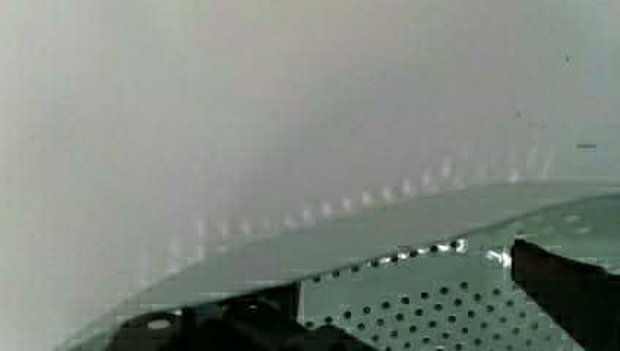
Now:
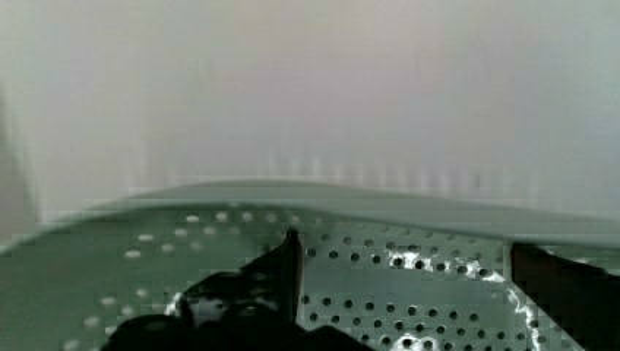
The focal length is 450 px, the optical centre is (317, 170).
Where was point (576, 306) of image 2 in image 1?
on the gripper
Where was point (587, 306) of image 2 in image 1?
on the gripper
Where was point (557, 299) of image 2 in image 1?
on the gripper
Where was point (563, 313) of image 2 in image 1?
on the gripper
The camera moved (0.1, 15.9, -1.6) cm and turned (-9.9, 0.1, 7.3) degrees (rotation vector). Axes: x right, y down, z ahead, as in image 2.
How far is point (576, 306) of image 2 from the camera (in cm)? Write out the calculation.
Same point in image 1: it moves with the camera, so can't triangulate
Depth ≈ 13.1 cm
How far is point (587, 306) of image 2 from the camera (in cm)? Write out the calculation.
Same point in image 1: it moves with the camera, so can't triangulate
Depth ≈ 12.6 cm
